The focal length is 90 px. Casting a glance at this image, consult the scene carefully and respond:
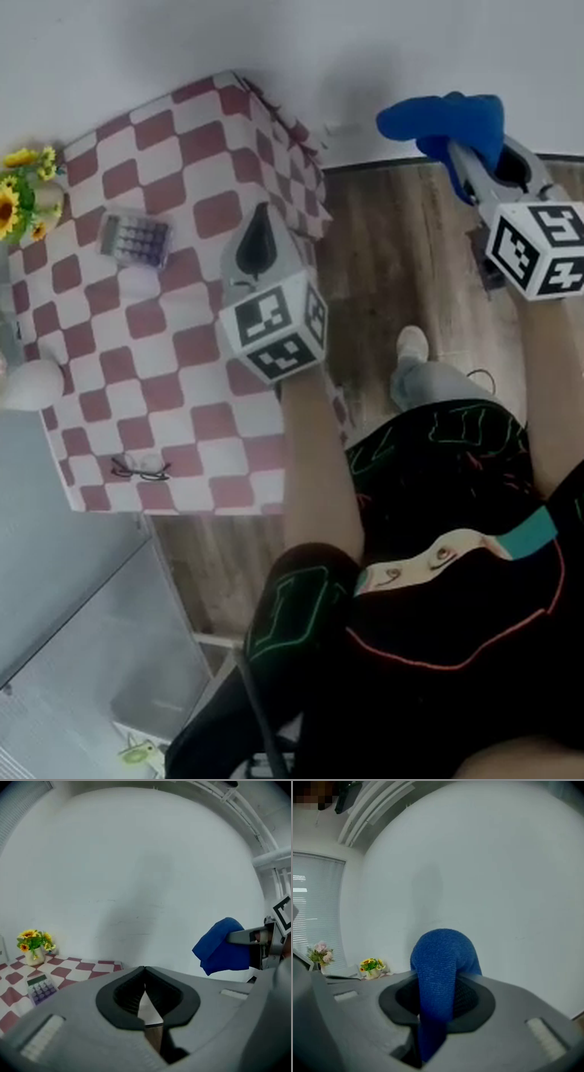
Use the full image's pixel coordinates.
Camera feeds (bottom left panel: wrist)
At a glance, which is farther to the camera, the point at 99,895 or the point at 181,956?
the point at 181,956

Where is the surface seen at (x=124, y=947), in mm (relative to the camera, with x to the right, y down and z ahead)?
(-102, 106, 410)

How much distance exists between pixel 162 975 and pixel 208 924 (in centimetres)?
53.6

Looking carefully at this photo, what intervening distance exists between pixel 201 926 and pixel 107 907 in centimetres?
53.0

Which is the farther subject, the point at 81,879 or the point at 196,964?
the point at 196,964

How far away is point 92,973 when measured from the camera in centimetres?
28.9

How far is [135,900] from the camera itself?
0.395m

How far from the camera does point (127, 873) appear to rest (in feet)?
1.231

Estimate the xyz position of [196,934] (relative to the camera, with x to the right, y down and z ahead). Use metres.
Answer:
(0.292, 0.048, 0.457)

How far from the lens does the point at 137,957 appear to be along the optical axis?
0.422 m

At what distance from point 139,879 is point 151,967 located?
0.402 meters

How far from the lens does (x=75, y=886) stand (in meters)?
0.346

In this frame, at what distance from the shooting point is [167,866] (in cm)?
39.6

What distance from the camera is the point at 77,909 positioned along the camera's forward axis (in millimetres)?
361

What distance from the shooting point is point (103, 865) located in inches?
13.92

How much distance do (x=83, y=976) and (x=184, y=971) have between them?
1.748ft
